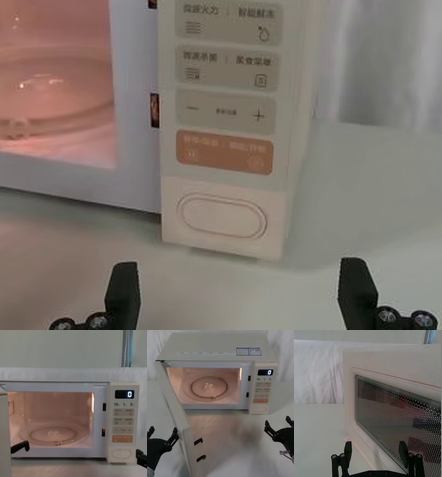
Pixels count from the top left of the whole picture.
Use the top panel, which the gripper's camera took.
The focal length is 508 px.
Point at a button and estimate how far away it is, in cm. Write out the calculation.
Location: (221, 218)
Opposite edges: (178, 211), (267, 222)
Apparent span = √((267 - 178)² + (222 - 211)²) = 90 px
Real span ≈ 5.6 cm
Distance from the camera = focal length × real span / apparent span = 508 × 5.6 / 90 = 31.6 cm
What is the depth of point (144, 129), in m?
0.309
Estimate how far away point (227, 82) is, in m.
0.282
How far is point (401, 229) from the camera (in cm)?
38.3
